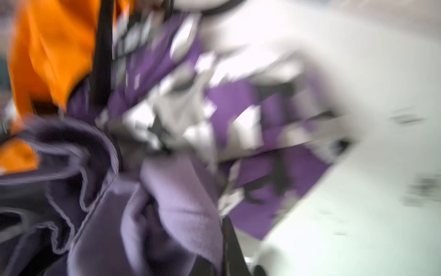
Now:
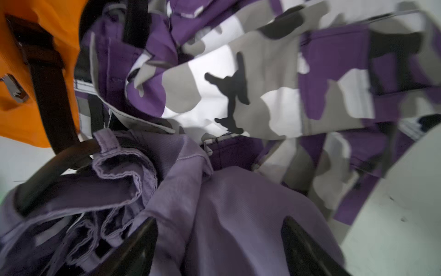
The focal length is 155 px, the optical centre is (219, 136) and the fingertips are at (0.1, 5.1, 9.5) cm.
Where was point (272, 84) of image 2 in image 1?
[189, 122]
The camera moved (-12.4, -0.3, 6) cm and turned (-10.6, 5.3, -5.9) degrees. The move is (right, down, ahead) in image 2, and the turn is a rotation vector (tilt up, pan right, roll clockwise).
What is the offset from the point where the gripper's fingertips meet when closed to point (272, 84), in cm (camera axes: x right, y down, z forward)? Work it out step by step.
Same point in image 1: (189, 122)
Lens distortion: small
Corrected for the turn = (189, 122) rotated by (10.6, -5.3, 5.9) degrees = (176, 88)
Disparity in x = 176 − 272 = -96 px
Pixels from centre = 176 − 219 = -43 px
Depth = (focal length × move right − pixels from centre × move ahead) ÷ disparity = (155 × (-12.4) − (-43) × 6) ÷ (-96) = (-1922 − (-258)) ÷ (-96) = -1664 ÷ (-96) = 17.3 cm
Right of the camera ≈ 6.0 cm
Down from the camera ≈ -5.4 cm
From the fingertips = (right, down, depth) − fingertips = (6.0, -5.4, 17.3) − (0.1, 5.1, 9.5) = (5.9, -10.5, 7.8) cm
Would closing now pinch that exact spot? no
